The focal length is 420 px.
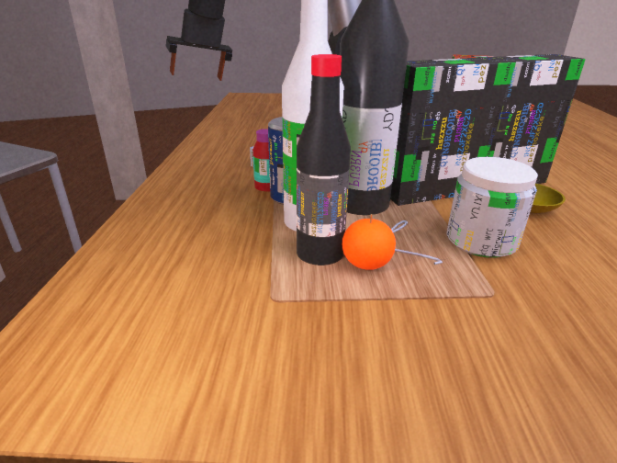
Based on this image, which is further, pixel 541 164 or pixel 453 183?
pixel 541 164

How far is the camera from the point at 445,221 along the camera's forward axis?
612 mm

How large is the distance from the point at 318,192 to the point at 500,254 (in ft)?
0.798

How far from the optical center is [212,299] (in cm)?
45.2

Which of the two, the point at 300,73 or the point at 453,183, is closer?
the point at 300,73

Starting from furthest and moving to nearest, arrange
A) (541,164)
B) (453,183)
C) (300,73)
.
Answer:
(541,164), (453,183), (300,73)

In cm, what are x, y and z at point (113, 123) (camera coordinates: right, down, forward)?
(-89.0, -49.3, 189.6)

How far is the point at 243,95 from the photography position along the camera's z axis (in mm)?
1325

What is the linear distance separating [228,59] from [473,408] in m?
0.769

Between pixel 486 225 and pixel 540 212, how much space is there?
0.603 feet

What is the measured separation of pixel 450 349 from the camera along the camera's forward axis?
39.4cm

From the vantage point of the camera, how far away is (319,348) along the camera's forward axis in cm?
39.2

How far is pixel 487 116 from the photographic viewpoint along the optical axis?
2.048 ft

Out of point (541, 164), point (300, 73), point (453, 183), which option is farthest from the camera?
point (541, 164)

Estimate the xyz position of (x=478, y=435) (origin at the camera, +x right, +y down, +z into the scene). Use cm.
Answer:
(12.8, 15.4, 31.8)

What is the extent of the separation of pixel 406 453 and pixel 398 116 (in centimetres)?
41.7

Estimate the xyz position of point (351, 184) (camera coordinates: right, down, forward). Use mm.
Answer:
(61, -68, 603)

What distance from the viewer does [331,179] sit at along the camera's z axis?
0.452m

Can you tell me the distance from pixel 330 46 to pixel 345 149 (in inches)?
19.79

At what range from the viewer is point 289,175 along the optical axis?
54.4 cm

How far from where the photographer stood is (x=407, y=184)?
63.5 cm

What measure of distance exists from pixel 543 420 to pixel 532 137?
0.487 metres
